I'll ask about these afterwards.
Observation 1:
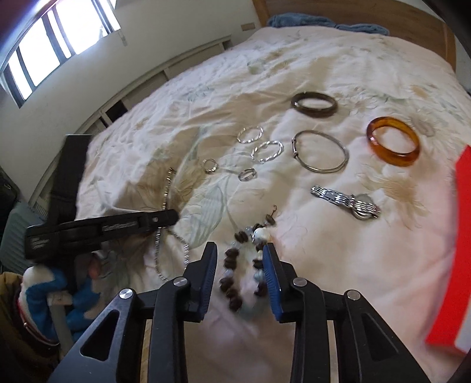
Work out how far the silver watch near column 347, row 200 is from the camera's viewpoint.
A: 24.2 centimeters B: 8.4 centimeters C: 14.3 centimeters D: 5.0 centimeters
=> C
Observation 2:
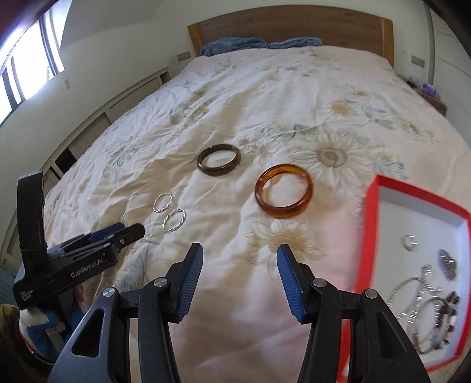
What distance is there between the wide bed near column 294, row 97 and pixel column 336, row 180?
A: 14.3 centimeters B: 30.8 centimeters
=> B
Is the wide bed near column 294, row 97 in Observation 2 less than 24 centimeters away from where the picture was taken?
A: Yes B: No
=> B
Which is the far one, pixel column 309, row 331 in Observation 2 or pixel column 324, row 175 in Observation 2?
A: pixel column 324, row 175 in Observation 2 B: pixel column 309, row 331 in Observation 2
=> A
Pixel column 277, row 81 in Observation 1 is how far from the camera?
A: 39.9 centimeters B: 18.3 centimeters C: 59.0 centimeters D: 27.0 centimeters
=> D
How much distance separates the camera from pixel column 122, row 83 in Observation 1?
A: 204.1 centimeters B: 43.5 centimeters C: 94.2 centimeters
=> C
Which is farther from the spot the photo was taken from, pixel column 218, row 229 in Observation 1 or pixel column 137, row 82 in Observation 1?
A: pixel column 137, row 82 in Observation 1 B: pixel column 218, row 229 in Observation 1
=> A
